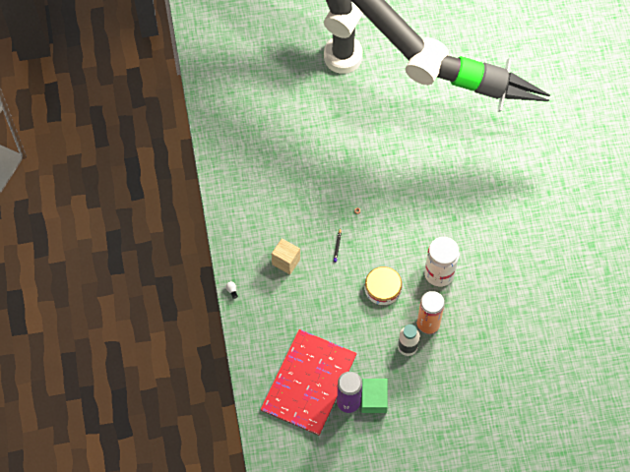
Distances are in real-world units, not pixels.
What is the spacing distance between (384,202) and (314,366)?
1.470ft

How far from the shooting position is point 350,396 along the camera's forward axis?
10.385ft

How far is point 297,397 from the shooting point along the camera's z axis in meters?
3.275

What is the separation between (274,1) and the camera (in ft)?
12.228

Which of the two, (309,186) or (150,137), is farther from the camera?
(150,137)

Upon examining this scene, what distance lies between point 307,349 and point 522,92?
756mm

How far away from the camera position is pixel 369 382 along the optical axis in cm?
326.2

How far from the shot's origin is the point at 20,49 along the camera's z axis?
463.4 cm

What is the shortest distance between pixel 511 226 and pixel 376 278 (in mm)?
355

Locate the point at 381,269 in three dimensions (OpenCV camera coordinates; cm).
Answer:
(15.2, 7.8, 337.9)

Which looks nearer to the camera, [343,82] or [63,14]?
[343,82]

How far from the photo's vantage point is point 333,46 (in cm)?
358.7

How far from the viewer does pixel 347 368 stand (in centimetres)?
330.4

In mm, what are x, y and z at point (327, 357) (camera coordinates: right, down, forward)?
(28, 273, 3314)

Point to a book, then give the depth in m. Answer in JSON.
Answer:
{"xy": [308, 382], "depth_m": 3.290}

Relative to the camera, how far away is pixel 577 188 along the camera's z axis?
3505 millimetres

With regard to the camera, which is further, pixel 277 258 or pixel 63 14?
pixel 63 14

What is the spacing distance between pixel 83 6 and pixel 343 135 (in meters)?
1.551
